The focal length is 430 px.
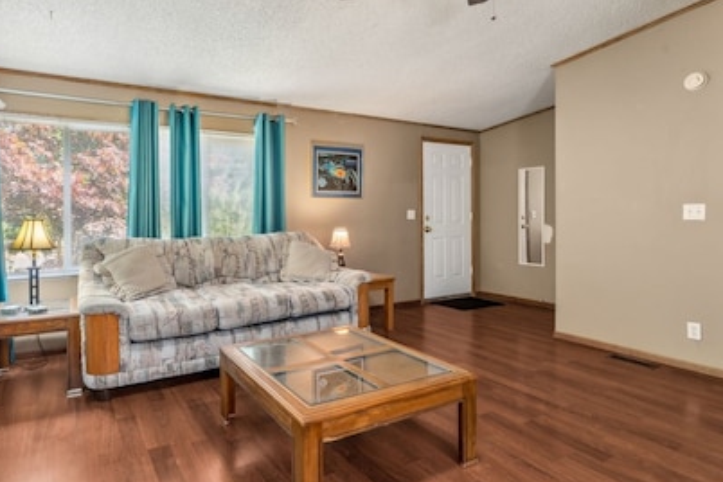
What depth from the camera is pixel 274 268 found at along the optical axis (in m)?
3.84

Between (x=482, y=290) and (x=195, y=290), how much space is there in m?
4.07

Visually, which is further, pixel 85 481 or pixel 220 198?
pixel 220 198

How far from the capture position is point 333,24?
116 inches

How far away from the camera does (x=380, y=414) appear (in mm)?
1744

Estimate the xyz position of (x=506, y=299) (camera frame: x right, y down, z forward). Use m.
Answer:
(1.71, 0.71, 5.79)

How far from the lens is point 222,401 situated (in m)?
2.24

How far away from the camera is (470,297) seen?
5958 millimetres

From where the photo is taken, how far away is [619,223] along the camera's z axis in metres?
3.77

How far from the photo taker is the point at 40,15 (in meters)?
2.28

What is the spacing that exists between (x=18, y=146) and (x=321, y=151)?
2.83 meters

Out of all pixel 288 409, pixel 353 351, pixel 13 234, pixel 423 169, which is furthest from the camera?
pixel 423 169

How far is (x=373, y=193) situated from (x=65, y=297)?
11.0 ft

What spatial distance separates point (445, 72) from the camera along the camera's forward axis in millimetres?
4070

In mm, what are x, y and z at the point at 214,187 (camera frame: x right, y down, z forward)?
(-1490, -532, 4044)

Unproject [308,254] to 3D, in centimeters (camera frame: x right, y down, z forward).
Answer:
(-53, 12, 390)

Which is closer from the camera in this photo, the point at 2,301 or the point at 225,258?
the point at 2,301

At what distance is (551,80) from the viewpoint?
4.48 metres

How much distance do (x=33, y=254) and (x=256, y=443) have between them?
2.06 metres

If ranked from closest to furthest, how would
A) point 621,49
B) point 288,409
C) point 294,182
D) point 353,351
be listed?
point 288,409 < point 353,351 < point 621,49 < point 294,182

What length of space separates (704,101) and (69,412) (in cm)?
450

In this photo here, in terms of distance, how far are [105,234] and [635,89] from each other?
174 inches

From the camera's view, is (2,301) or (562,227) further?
(562,227)
